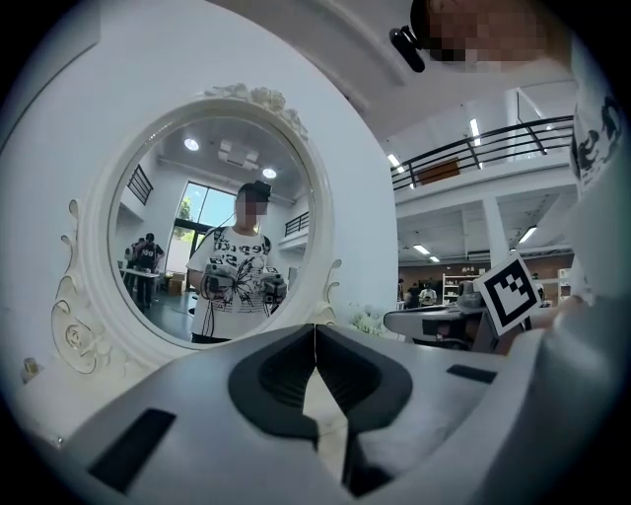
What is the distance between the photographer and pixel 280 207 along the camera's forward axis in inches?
14.33

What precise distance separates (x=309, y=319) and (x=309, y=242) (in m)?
0.190

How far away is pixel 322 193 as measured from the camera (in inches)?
15.29

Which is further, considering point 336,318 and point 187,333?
point 336,318

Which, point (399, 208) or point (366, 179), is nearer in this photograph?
point (366, 179)

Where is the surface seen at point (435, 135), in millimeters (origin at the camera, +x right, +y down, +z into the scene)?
(2744, -2688, 2340)

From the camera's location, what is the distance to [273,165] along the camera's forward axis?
358 mm

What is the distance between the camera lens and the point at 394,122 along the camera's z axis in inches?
106.21

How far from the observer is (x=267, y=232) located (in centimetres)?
34.0

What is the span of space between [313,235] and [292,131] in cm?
30.0

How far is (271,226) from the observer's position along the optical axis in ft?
1.140

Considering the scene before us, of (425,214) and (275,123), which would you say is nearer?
(275,123)

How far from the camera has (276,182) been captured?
14.20 inches

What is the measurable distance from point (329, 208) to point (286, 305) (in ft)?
0.891

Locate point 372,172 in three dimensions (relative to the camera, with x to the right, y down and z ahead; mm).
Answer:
(310, -442, 735)

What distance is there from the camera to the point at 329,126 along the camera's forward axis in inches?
20.58

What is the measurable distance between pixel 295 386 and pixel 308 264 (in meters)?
0.292

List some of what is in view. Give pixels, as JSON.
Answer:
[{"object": "mirror", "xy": [222, 228]}]
